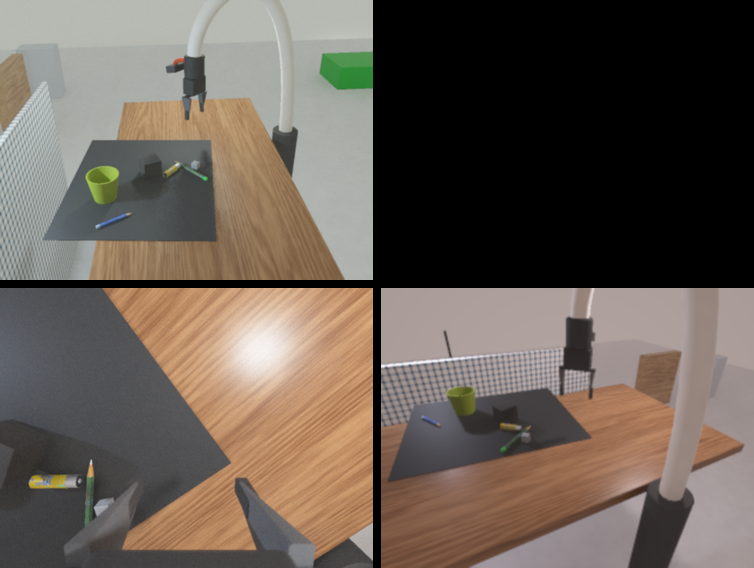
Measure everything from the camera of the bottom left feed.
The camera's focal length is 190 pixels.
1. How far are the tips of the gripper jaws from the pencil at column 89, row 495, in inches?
7.5 in.
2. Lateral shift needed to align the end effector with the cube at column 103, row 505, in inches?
4.6 in to the left.
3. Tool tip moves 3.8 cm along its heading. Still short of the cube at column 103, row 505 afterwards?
Yep.
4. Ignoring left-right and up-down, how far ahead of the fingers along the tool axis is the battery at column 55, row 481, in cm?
9.6 cm.
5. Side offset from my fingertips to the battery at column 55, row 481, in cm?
18.0 cm to the left.
